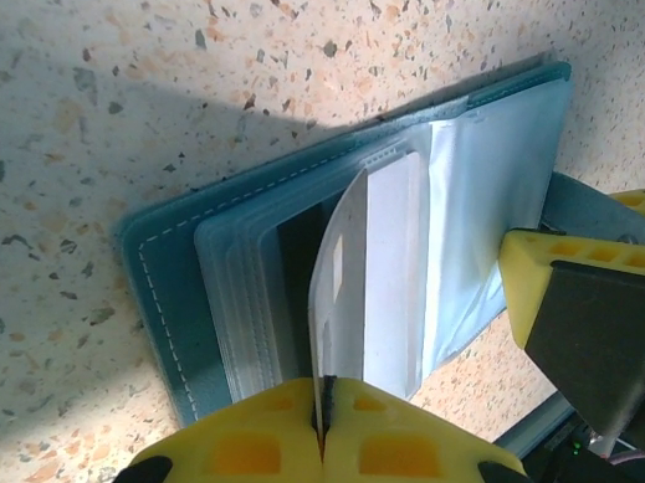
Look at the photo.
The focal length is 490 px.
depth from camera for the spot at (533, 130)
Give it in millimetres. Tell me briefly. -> In camera coordinates, the spot at (533, 130) has a depth of 169 millimetres.
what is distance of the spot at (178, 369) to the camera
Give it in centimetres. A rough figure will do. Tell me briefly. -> The distance between the lens and the spot at (178, 369) is 10 centimetres.
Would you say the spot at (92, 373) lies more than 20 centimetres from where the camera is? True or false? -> false
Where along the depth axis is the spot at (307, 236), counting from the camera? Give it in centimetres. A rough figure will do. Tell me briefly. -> The spot at (307, 236) lies at roughly 11 centimetres from the camera.
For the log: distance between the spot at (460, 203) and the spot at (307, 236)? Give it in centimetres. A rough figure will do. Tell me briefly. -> The distance of the spot at (460, 203) from the spot at (307, 236) is about 7 centimetres.
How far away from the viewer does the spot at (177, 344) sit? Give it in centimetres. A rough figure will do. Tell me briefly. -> The distance between the lens and the spot at (177, 344) is 10 centimetres.
